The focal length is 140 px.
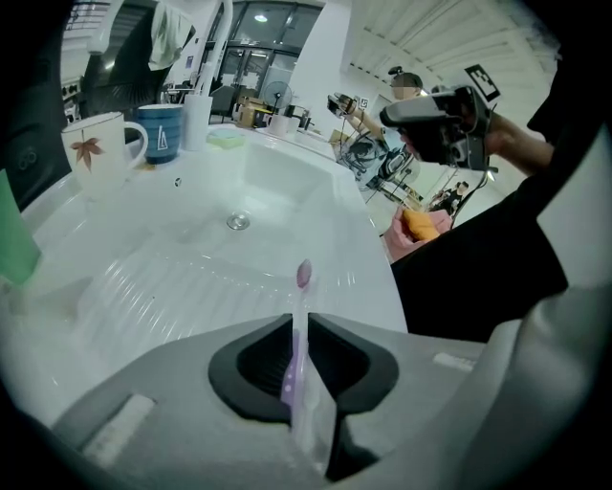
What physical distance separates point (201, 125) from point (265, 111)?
13.929 ft

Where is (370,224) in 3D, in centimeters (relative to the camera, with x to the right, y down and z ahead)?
(12.0, -3.0, 23.7)

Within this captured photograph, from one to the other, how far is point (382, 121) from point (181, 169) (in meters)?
0.329

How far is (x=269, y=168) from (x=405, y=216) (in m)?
1.361

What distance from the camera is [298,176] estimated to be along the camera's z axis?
43.6 cm

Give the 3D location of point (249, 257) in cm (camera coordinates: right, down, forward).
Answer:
(-11.2, 3.5, 30.0)

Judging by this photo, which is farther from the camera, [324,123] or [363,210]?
[324,123]

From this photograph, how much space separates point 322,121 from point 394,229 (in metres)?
3.502

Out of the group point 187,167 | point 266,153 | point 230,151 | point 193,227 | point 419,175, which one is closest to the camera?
point 187,167

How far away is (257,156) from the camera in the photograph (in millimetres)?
408

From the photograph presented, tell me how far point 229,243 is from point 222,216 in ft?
0.298

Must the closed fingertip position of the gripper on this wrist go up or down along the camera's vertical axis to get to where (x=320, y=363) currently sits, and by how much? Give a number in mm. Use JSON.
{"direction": "down", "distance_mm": 33}

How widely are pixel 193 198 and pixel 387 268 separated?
377 mm

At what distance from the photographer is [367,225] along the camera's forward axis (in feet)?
0.767

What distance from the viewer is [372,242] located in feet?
0.664

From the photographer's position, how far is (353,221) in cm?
23.5

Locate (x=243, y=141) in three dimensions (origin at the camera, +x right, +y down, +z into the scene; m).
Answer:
(-0.167, -0.290, 0.351)

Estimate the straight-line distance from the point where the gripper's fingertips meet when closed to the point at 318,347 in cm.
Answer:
3.1

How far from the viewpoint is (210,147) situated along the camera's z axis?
26.8 cm

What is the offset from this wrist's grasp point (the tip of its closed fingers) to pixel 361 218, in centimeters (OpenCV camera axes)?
(10.0, -9.5, 13.7)

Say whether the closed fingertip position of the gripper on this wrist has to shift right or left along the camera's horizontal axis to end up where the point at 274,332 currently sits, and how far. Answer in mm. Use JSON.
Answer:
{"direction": "left", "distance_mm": 24}

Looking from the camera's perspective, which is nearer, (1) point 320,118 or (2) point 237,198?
(2) point 237,198

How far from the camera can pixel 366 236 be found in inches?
8.27

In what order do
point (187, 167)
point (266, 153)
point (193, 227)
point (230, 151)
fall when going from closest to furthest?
1. point (187, 167)
2. point (193, 227)
3. point (230, 151)
4. point (266, 153)

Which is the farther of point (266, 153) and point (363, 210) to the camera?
point (266, 153)

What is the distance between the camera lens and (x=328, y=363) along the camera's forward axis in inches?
3.06

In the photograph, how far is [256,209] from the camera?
41.0cm
